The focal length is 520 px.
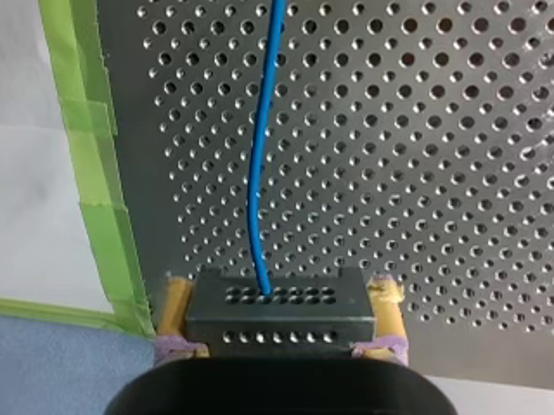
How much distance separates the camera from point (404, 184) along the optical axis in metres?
0.369

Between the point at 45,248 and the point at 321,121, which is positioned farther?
the point at 45,248

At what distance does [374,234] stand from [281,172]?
0.282 feet

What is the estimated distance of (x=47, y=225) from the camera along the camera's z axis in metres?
0.463

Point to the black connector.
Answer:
(274,313)

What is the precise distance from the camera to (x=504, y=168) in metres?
0.349

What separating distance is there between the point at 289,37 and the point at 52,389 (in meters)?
0.485

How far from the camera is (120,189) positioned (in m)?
0.421

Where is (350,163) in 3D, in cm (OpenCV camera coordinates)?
(5.2, -3.1, 37.0)

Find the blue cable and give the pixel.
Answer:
(257, 173)

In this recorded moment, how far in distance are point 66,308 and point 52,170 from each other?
16.4 cm

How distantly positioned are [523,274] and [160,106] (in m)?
0.292

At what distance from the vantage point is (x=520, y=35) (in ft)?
0.995

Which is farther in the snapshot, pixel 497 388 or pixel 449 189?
pixel 497 388

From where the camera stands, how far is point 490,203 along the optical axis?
36.3cm

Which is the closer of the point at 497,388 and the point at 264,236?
the point at 264,236

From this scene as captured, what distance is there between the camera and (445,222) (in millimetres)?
377

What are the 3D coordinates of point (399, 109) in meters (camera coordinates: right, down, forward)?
(0.079, -0.064, 0.341)

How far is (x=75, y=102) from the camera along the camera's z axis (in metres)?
0.388
